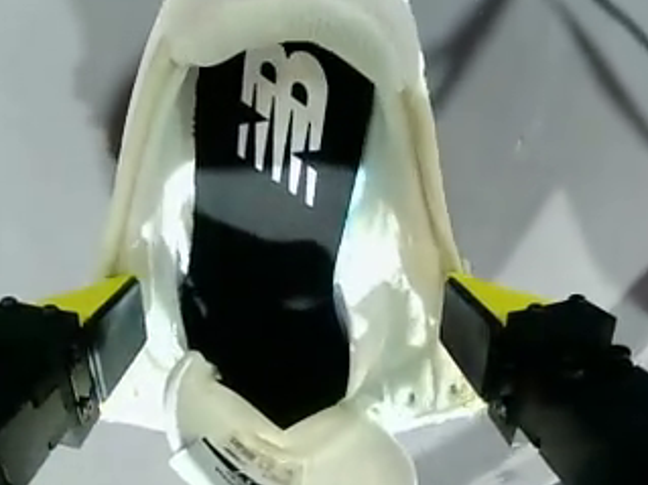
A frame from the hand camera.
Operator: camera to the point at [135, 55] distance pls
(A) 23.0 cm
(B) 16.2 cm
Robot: (B)
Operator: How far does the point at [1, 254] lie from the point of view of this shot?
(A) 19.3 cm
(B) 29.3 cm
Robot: (A)
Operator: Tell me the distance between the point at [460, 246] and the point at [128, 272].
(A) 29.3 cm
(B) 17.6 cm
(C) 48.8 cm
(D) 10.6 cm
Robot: (B)
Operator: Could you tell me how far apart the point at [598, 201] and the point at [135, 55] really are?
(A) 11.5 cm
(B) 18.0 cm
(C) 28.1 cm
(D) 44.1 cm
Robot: (C)
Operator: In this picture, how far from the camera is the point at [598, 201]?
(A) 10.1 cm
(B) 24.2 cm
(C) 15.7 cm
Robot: (B)
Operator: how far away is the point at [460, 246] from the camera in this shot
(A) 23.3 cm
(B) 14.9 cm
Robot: (A)
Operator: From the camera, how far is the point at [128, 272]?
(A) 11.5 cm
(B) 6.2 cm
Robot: (A)
